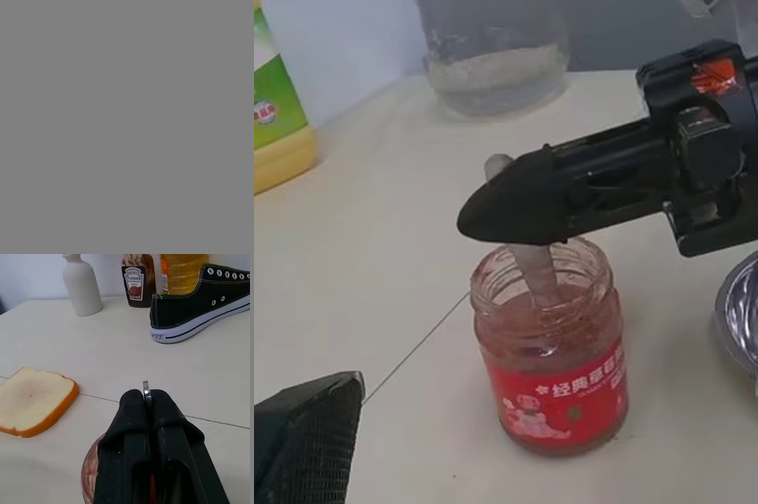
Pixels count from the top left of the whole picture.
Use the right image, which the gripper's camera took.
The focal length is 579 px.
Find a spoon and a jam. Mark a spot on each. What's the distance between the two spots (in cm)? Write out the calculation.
Spoon: at (537, 276), depth ~ 21.0 cm
Jam: at (551, 356), depth ~ 20.6 cm
Difference in the image plane ~ 3.0 cm
Depth difference = 21.0 - 20.6 = 0.4 cm
Total distance = sqrt(difference in the image plane**2 + depth difference**2) = sqrt(3.0**2 + 0.4**2) = 3.0 cm
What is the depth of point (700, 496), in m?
0.22
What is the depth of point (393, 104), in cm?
70.7
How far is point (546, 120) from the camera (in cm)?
56.2
